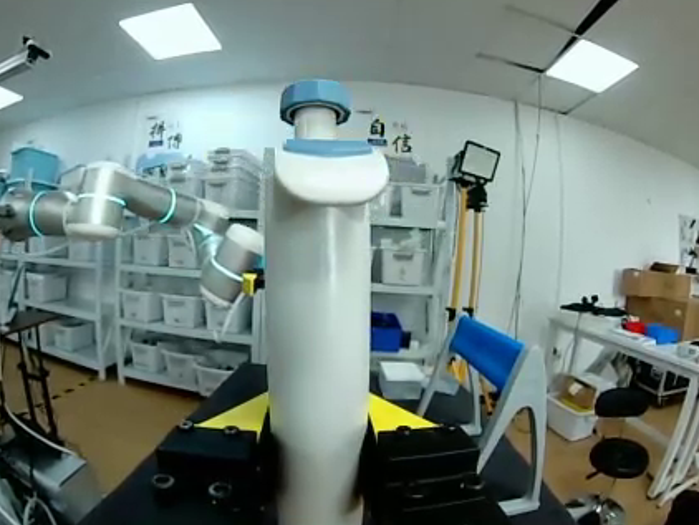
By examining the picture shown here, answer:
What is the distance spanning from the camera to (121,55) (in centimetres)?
200.2

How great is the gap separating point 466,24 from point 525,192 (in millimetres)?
1533

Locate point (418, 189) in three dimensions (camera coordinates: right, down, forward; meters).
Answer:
(0.445, -0.468, 2.191)

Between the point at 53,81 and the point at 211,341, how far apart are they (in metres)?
2.940

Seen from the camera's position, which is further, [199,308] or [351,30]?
[199,308]

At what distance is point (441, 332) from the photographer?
7.177 feet

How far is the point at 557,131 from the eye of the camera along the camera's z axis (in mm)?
2731

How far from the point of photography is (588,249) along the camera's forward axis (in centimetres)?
274.4

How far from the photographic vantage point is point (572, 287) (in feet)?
9.019

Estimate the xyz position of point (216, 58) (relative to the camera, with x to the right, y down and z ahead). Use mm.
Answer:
(-1032, -1650, 2313)

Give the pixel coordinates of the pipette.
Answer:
[317, 297]

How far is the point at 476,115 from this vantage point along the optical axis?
273.1 centimetres

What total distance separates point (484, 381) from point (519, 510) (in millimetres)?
2200

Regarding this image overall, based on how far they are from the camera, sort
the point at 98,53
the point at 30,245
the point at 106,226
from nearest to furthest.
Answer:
1. the point at 106,226
2. the point at 98,53
3. the point at 30,245

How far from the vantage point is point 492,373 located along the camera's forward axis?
45.2 centimetres

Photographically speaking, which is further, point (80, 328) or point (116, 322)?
point (80, 328)

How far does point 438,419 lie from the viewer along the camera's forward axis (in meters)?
0.748

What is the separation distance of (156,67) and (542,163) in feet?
11.397
